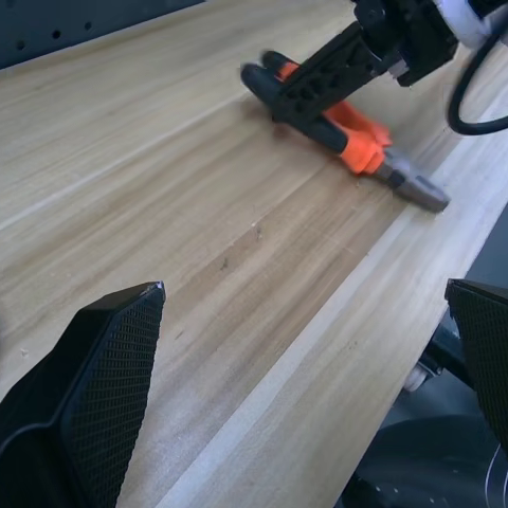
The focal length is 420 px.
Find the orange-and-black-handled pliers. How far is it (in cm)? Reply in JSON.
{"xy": [350, 134], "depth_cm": 26.1}
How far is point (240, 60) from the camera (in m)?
0.314
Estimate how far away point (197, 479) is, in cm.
16.1
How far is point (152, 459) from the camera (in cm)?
16.1
